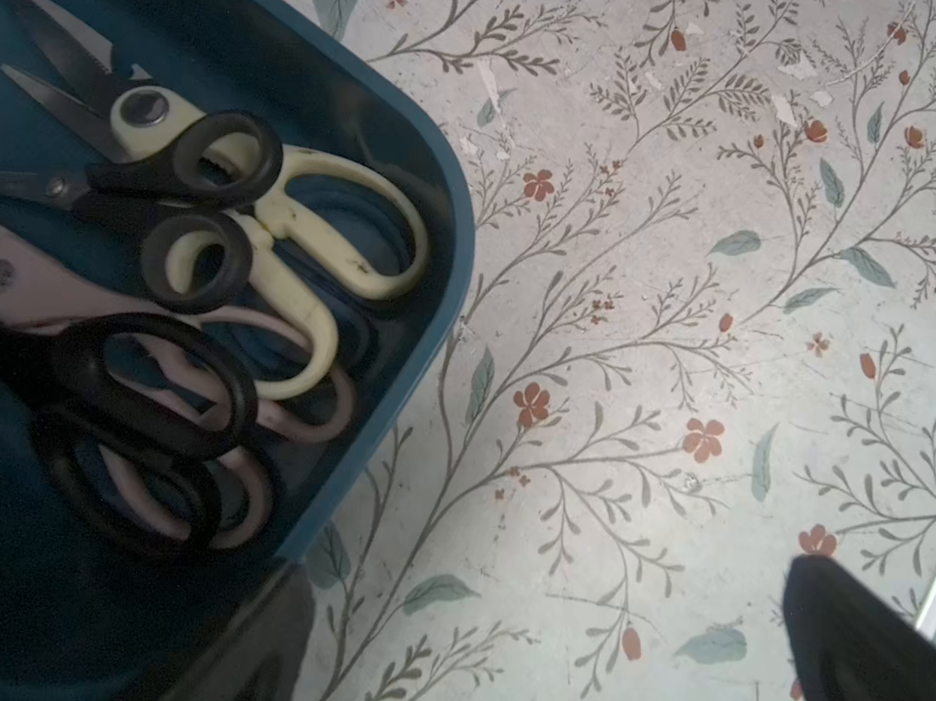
(1) Going 6.9cm along the direction the fingers point: short of the black-handled scissors at (109, 195) still?
Solution: Yes.
(2) left or right of the gripper, the black-handled scissors at (109, 195)? Tell me briefly.
Solution: Looks like left.
